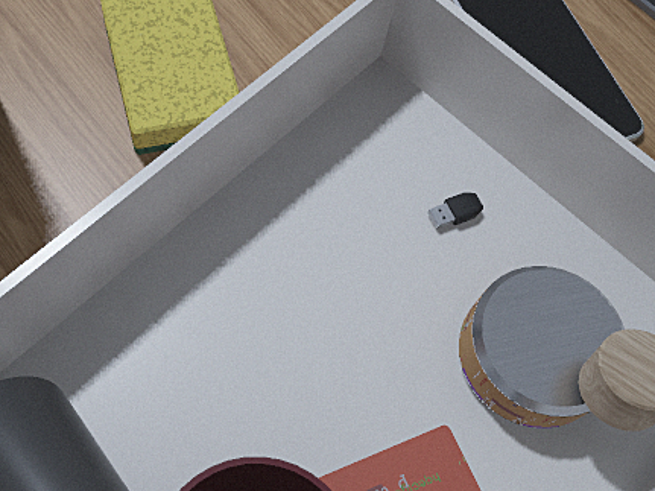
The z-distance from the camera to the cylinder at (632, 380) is 40.4 centimetres.
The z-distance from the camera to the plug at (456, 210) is 49.9 centimetres.
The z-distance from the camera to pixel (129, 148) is 50.3 centimetres.
